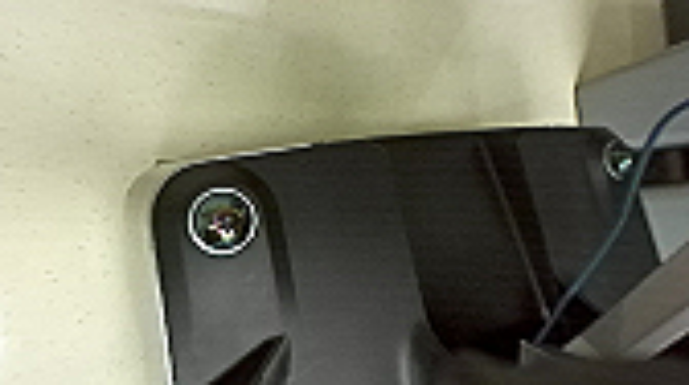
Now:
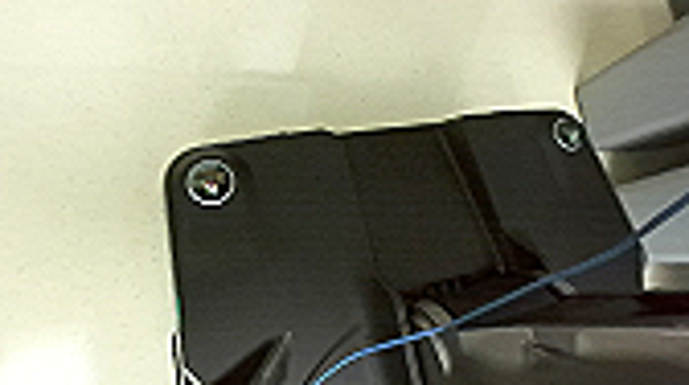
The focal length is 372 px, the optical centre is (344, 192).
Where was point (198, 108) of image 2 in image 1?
[166, 67]
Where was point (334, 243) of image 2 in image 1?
[381, 299]
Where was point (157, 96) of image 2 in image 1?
[108, 43]
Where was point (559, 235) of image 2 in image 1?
[603, 277]
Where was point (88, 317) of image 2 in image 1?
[10, 345]
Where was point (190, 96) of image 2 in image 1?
[155, 48]
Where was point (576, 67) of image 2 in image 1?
[578, 63]
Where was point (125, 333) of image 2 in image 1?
[64, 364]
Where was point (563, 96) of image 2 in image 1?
[565, 92]
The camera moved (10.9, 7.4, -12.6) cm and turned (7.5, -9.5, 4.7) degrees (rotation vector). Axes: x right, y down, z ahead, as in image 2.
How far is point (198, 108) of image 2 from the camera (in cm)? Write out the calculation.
Same point in image 1: (166, 67)
Lens distortion: small
Without the rotation = (166, 67) rotated by (-7.5, 9.5, -4.7) degrees = (234, 136)
Parallax in x = 234 - 198 = 36 px
Pixels from centre = 234 - 344 = -110 px
Depth = (focal length * move right - pixels from centre * move ahead) / parallax = (372 * 10.9 - (-110) * (-12.6)) / 36 = (4054.8 - 1386) / 36 = 2668.8 / 36 = 74.1 cm
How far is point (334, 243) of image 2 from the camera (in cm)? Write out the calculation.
Same point in image 1: (381, 299)
Lens distortion: small
Without the rotation = (381, 299) rotated by (-7.5, 9.5, -4.7) degrees = (460, 352)
Parallax in x = 460 - 334 = 126 px
Pixels from centre = 460 - 344 = 116 px
Depth = (focal length * move right - pixels from centre * move ahead) / parallax = (372 * 10.9 - 116 * (-12.6)) / 126 = (4054.8 - (-1461.6)) / 126 = 5516.4 / 126 = 43.8 cm
